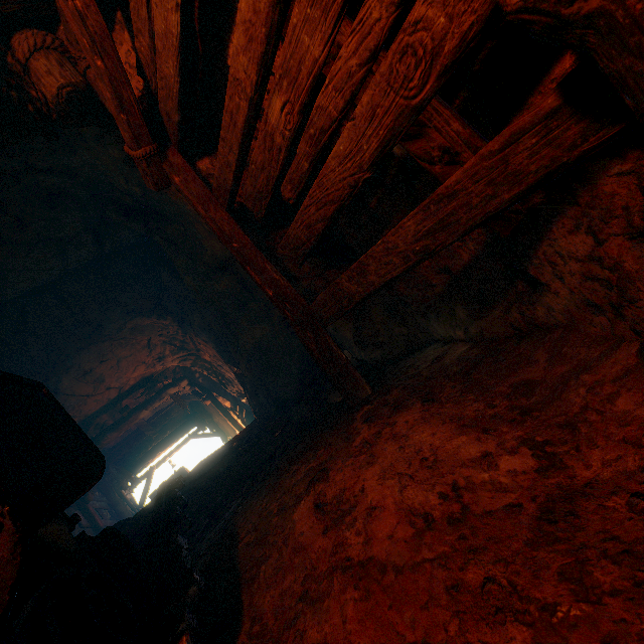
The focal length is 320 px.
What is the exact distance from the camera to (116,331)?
7.91 m

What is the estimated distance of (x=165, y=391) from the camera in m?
10.2

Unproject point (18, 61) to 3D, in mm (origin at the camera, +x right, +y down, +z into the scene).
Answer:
(-2383, -2043, 2529)

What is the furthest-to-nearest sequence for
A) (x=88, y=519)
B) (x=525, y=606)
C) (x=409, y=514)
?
(x=88, y=519) → (x=409, y=514) → (x=525, y=606)

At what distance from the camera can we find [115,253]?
277 inches

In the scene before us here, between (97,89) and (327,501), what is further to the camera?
(97,89)

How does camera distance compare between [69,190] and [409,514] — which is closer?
[409,514]

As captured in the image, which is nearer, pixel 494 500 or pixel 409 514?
pixel 494 500

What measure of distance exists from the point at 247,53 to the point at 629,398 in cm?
233

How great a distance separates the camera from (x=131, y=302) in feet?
24.6

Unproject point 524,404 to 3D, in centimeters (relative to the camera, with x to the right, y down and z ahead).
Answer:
(97, 39, 154)

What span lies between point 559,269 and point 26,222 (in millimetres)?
6194

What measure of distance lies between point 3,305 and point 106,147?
439cm

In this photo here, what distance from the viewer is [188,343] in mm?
9398

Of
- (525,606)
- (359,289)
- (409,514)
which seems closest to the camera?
(525,606)

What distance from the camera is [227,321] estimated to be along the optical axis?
5926 mm

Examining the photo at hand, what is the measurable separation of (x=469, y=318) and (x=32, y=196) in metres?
5.69

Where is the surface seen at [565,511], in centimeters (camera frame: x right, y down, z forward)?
(78, 61, 103)

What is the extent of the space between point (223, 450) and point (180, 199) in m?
4.26

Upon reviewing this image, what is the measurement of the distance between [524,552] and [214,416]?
13.1 m

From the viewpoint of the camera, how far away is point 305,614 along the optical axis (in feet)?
4.44

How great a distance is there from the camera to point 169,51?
216 cm

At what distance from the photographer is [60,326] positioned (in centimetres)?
669
